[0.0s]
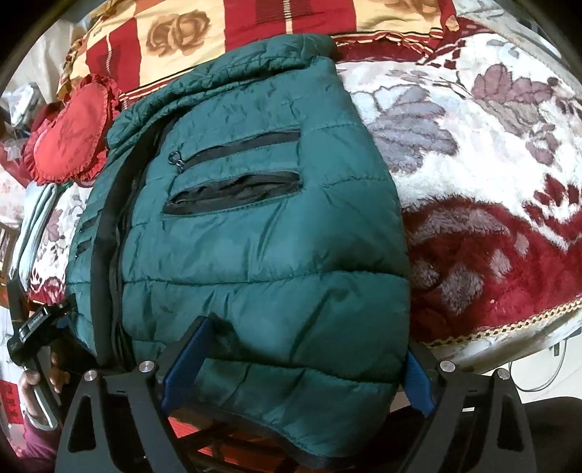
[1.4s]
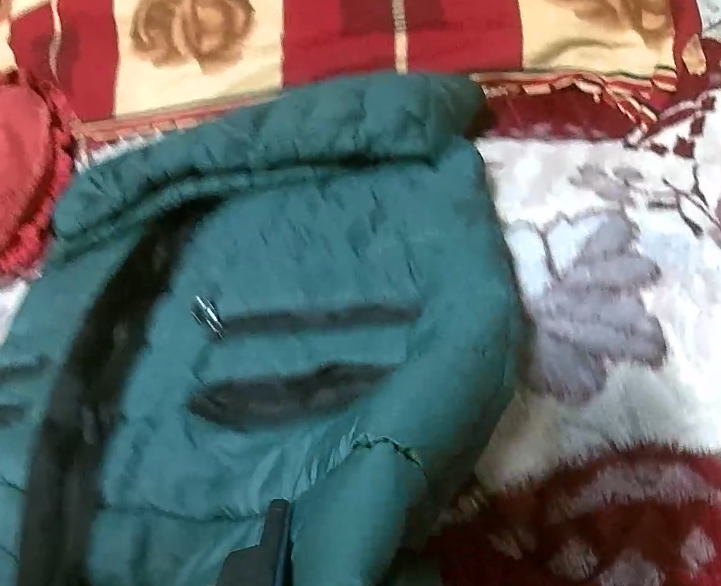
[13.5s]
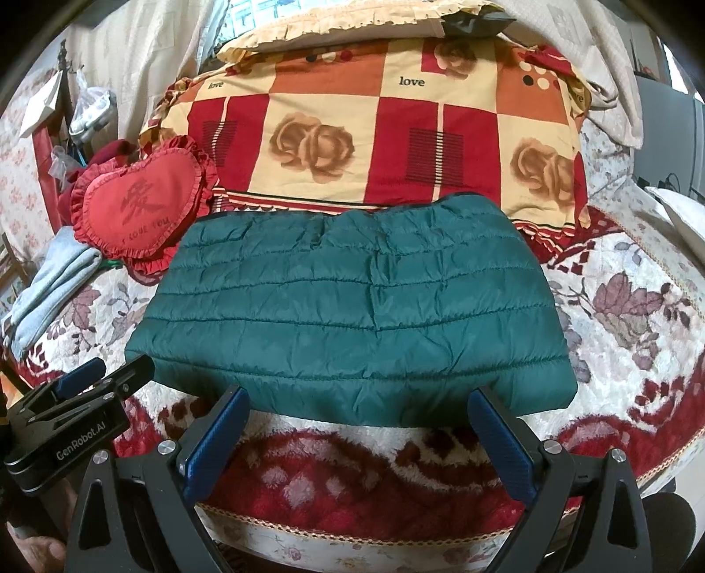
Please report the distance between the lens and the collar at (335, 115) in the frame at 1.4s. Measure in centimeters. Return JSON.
{"result_cm": 32.6}
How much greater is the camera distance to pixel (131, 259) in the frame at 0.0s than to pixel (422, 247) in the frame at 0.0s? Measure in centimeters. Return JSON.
{"result_cm": 3.3}
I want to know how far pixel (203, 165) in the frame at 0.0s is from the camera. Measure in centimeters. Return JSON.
{"result_cm": 15.3}
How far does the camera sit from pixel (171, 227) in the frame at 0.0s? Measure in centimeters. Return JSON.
{"result_cm": 14.1}
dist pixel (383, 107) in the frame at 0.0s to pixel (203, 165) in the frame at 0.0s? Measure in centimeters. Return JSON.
{"result_cm": 16.4}
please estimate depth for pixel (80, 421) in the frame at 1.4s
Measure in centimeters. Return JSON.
{"result_cm": 21.4}
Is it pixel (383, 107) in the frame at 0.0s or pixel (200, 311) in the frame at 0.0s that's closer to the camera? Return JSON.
{"result": "pixel (200, 311) in the frame at 0.0s"}
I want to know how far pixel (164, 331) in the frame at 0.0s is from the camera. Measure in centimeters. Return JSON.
{"result_cm": 12.8}
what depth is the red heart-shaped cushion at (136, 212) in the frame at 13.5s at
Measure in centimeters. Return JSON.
{"result_cm": 46.5}
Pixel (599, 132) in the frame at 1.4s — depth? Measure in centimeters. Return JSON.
{"result_cm": 37.5}
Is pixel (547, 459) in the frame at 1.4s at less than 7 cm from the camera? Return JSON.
{"result": false}
